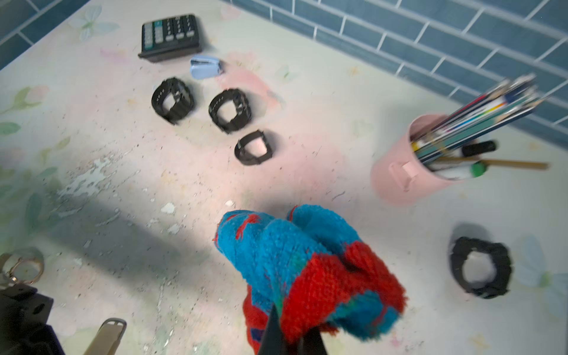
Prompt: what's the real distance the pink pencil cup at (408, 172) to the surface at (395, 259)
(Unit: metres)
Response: about 0.142 m

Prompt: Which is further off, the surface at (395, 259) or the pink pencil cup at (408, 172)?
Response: the surface at (395, 259)

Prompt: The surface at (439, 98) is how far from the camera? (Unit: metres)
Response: about 0.444 m

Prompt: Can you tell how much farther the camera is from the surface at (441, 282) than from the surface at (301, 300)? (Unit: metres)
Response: about 0.243 m

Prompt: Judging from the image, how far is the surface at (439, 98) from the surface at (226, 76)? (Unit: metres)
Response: about 0.473 m

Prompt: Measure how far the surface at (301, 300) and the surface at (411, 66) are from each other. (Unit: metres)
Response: about 0.540 m

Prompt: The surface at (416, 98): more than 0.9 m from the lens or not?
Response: no

